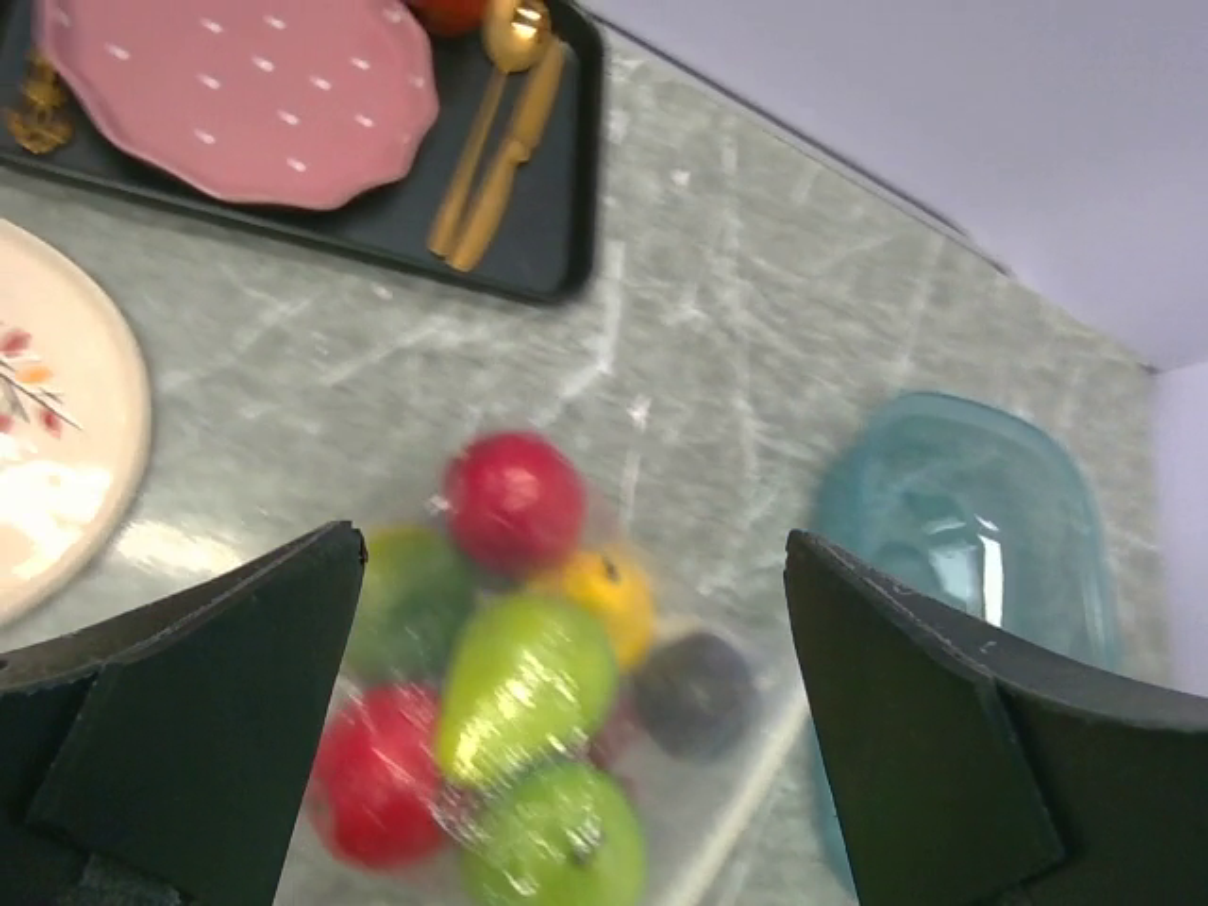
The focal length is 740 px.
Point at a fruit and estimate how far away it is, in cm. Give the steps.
Pixel: (520, 699)
Edges: (468, 791), (575, 602)
Span in pixels = √((575 - 468)² + (791 - 602)²) = 217 px
Real span ≈ 9.0 cm
Depth = focal length × real span / span in pixels = 740 × 9.0 / 217 = 30.7 cm
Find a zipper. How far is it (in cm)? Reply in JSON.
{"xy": [737, 803], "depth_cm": 36.9}
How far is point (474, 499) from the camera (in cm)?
35.3
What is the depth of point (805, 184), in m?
0.620
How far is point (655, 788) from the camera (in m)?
0.370
